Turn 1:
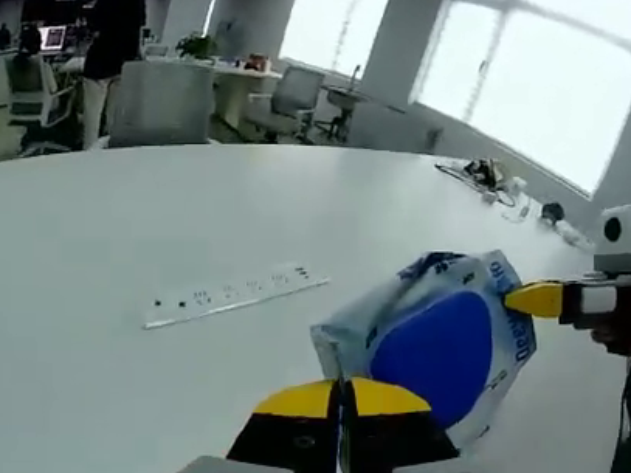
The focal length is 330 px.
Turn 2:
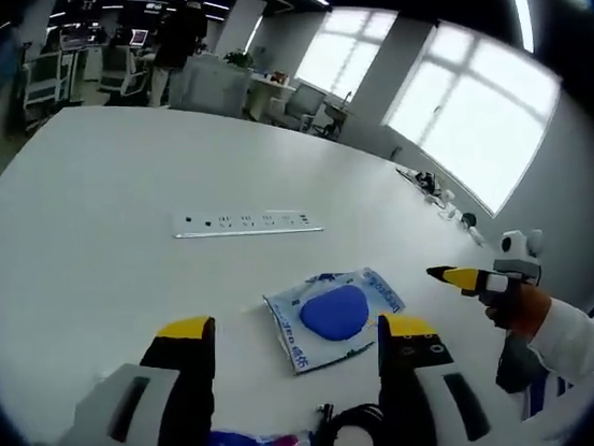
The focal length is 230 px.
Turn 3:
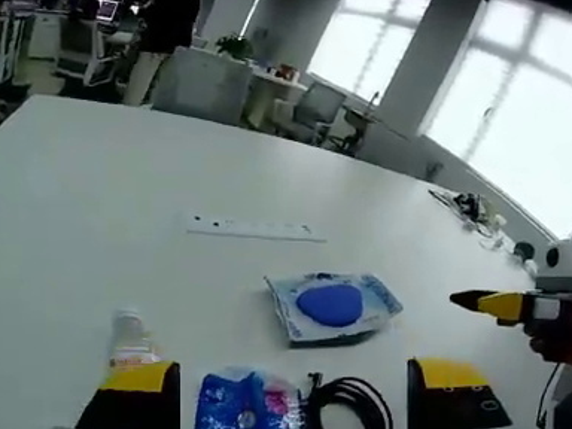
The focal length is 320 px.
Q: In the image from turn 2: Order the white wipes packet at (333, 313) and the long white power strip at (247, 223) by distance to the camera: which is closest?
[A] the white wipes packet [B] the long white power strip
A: [A]
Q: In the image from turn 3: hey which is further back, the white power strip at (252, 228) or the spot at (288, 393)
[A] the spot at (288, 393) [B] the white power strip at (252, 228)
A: [B]
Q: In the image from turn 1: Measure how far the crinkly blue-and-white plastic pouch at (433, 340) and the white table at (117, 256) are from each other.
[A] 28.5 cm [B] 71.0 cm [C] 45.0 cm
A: [C]
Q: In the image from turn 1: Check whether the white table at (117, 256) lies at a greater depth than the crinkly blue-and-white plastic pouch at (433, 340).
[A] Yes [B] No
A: [A]
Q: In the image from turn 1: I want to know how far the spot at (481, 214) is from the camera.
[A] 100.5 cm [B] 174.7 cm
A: [A]
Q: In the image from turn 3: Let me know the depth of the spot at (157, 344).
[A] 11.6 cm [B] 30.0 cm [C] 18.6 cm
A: [B]
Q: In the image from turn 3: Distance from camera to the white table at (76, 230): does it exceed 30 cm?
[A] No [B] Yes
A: [B]
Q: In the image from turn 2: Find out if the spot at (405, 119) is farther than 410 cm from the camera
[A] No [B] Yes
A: [A]
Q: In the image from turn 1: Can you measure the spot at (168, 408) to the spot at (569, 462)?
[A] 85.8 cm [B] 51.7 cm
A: [B]
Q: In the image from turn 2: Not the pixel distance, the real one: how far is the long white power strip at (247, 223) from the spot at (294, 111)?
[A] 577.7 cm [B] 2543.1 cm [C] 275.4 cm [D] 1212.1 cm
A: [C]
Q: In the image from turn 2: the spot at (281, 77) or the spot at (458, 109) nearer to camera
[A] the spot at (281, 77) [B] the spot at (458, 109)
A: [B]
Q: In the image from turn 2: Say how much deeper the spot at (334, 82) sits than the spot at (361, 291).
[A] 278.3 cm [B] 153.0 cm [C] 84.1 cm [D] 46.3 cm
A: [A]
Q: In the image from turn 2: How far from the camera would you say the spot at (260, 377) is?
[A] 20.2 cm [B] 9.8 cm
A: [A]
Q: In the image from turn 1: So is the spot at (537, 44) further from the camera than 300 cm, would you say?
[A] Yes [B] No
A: [B]
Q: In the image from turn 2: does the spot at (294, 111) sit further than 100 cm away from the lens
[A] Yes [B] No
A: [A]
